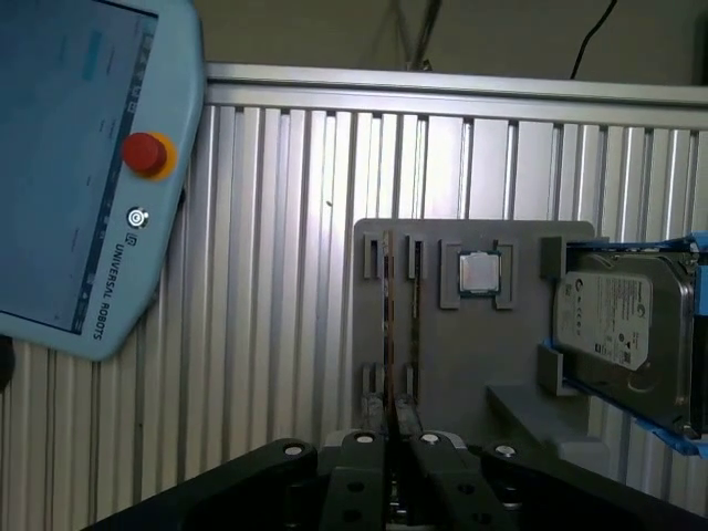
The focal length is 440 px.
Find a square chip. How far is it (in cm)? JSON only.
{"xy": [479, 270], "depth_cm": 36.1}
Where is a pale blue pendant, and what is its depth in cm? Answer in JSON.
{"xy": [79, 167], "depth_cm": 34.1}
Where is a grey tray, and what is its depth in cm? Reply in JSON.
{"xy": [443, 365], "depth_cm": 37.7}
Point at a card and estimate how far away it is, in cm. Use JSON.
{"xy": [416, 321], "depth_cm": 37.2}
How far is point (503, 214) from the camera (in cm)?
37.5
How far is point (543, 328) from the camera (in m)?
0.375
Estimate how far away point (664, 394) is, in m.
0.244
